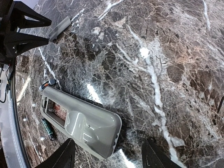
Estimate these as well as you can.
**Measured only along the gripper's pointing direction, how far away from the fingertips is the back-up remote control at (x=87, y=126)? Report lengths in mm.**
15mm

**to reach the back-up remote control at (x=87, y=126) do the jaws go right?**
No

